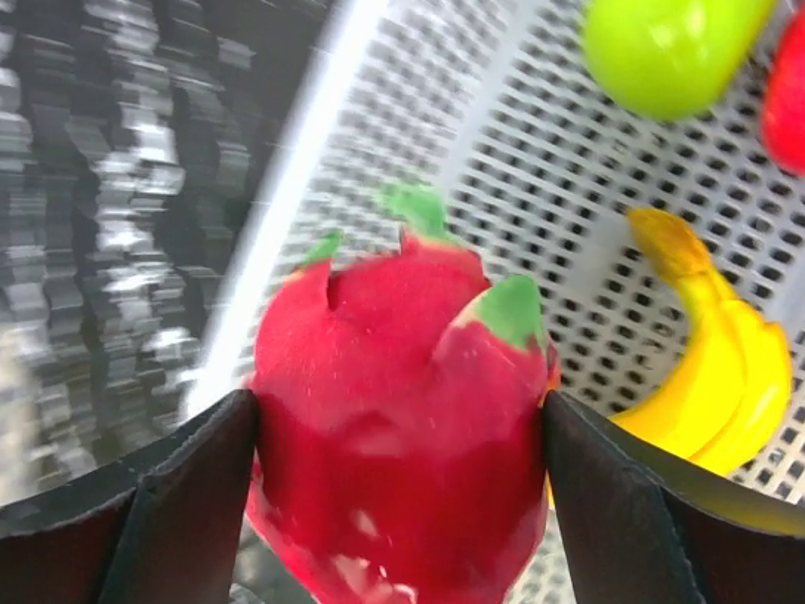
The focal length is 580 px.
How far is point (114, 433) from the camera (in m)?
0.427
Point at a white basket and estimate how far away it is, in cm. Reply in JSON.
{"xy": [449, 79], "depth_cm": 29.8}
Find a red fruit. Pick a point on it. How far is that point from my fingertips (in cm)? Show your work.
Where the fingertips would meet: at (399, 404), depth ≈ 14.9 cm
Red fruit: at (403, 375), depth ≈ 12.6 cm
Forward = object depth − fingertip depth = 12.6 − 14.9 = -2.3 cm
Right of the fingertips ≈ 0.1 cm
Down from the fingertips ≈ -0.9 cm
Distance = √(forward² + right² + down²) = √((-2.3)² + 0.1² + (-0.9)²) = 2.5 cm
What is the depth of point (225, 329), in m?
0.270
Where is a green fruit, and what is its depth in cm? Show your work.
Location: (669, 34)
Opposite edges: (585, 43), (752, 43)
Apparent span = 752 − 585 = 167 px
Actual span ≈ 6.5 cm
Depth = focal length × actual span ÷ apparent span = 580 × 6.5 ÷ 167 = 22.6 cm
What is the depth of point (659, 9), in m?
0.223
